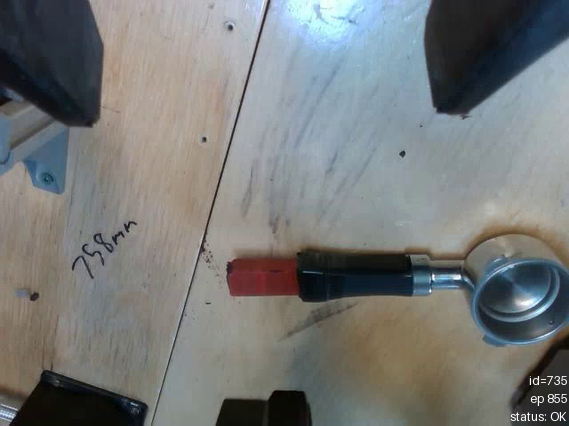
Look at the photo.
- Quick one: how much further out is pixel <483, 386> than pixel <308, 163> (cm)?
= 6.1
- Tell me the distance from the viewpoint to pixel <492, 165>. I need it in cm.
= 31.6
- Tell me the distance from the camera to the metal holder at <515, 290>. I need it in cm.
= 33.4
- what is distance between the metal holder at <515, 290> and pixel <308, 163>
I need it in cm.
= 14.9
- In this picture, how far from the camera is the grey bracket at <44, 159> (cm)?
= 35.7
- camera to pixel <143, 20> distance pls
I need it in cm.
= 30.7
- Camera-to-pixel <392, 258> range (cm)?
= 34.4
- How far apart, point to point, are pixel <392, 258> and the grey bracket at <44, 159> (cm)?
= 23.6
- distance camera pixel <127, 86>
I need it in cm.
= 32.7
